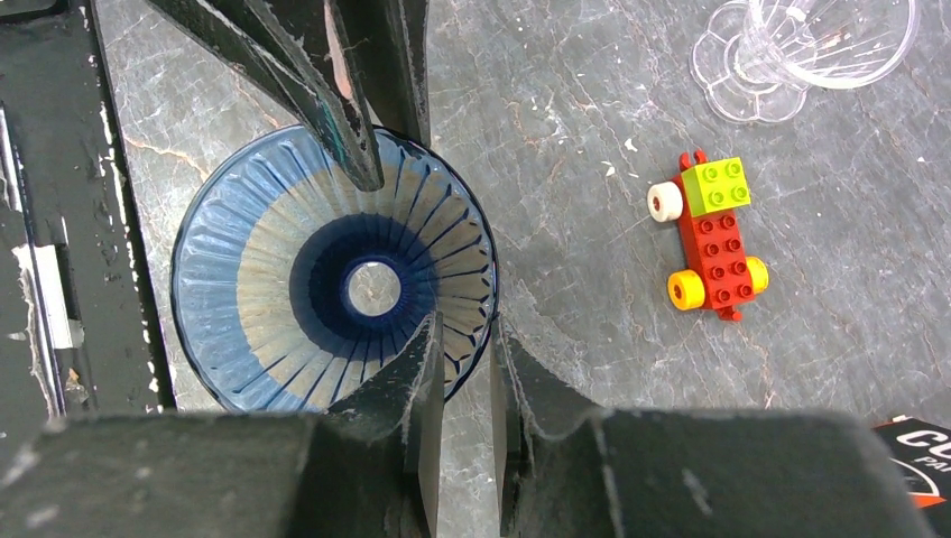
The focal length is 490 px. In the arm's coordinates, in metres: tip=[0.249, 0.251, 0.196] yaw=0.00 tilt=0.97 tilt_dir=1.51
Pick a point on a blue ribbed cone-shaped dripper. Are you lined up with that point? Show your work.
Blue ribbed cone-shaped dripper: at (319, 263)
Going straight down, the gripper lands at: (468, 325)
Gap right in the image ≈ -0.054 m
Gap up in the image ≈ 0.022 m
Image right, in the arm's axes = (cos(yaw), sin(yaw)) = (cos(0.00), sin(0.00)) = (1.000, 0.000)
Image up, in the arm's axes = (-sin(yaw), cos(yaw)) = (0.000, 1.000)
Move = gap right × image right + gap up × image up = -0.054 × (1.000, 0.000) + 0.022 × (0.000, 1.000) = (-0.054, 0.022) m
New position = tip + move = (0.249, 0.251) + (-0.054, 0.022) = (0.195, 0.273) m
Distance to move = √((-0.054)² + 0.022²) = 0.058 m
Lined up (within 0.02 m)? 0.058 ≥ 0.02, so no
